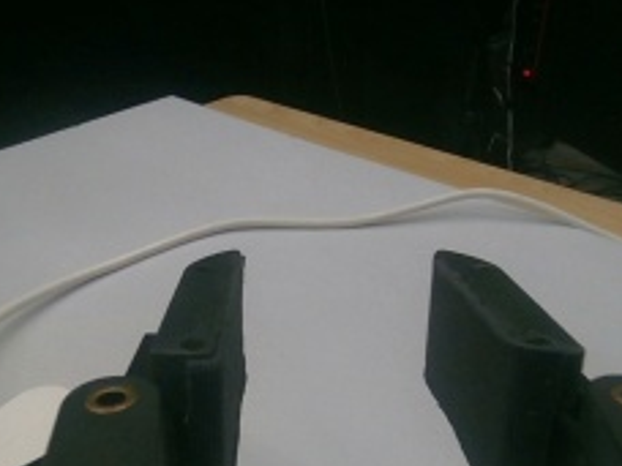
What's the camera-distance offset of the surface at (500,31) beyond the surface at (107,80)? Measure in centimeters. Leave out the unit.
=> 83.3
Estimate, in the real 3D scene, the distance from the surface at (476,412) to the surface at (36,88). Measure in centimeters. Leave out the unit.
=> 98.1
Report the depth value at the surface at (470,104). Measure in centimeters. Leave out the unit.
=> 180.3
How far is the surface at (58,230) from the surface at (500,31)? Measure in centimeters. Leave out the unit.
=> 173.4
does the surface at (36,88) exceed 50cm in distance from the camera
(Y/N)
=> Y.
